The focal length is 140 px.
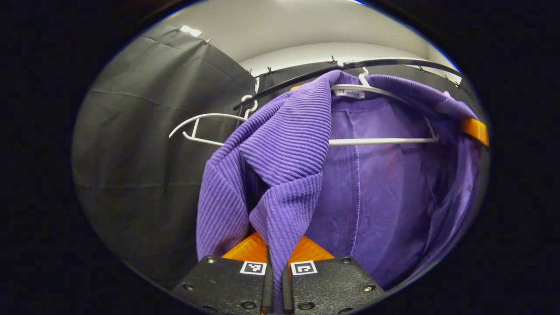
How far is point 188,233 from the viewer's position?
0.48 metres

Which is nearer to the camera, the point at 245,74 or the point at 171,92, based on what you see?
the point at 171,92

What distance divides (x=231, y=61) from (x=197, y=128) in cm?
64.5

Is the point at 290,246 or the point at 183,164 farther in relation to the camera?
the point at 183,164

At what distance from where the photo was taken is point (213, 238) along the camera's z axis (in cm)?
8.6

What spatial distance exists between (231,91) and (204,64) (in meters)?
0.30

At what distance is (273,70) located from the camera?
1.01 meters

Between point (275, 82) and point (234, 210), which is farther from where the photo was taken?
point (275, 82)

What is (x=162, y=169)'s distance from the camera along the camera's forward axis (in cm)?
43.1

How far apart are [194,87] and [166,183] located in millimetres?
554

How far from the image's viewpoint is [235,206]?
98mm

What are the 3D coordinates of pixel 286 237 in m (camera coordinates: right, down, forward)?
(0.005, 0.062, 0.082)

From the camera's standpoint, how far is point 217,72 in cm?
65.3

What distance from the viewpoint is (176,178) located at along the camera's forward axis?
488 mm

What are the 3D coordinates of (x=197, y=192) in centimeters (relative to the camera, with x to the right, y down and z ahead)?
(-40.0, 18.7, 58.5)

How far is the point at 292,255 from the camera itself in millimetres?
77

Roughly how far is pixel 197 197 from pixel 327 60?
1.36m
